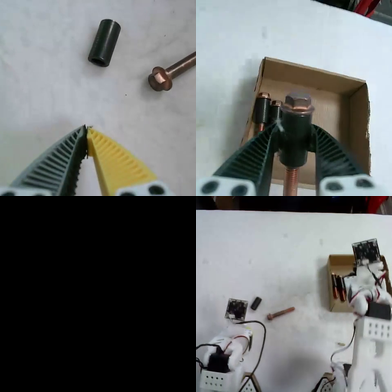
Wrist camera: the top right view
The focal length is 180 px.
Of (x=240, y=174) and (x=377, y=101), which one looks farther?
(x=377, y=101)

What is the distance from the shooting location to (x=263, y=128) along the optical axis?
9.80 inches

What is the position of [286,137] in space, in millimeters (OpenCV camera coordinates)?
(-5, 26, 119)

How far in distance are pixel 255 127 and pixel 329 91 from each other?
0.128 meters

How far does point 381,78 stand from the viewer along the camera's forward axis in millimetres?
333

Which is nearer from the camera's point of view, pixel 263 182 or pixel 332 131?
pixel 263 182

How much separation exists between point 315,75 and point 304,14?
158 mm

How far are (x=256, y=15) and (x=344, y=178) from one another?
12.51 inches

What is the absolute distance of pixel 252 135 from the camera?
0.246 meters

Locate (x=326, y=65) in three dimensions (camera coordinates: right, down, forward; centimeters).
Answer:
(5.7, -5.5, 31.6)

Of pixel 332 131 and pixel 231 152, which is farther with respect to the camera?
pixel 332 131

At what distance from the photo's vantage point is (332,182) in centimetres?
7.6

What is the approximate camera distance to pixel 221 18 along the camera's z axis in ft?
1.010

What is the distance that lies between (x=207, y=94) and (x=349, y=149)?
21.0 centimetres

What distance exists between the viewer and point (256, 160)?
92 mm

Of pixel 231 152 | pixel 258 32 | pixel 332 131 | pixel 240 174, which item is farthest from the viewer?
pixel 258 32

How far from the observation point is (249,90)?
0.270 m

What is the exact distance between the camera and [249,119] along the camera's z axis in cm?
22.4

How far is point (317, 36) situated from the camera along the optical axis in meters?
0.337

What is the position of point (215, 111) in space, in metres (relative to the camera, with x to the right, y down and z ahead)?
(-0.104, 0.018, 0.249)

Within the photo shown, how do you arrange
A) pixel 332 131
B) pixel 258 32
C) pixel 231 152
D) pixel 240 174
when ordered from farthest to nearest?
pixel 258 32
pixel 332 131
pixel 231 152
pixel 240 174

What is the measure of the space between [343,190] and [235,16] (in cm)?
32.0

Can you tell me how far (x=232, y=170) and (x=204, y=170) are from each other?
0.539ft
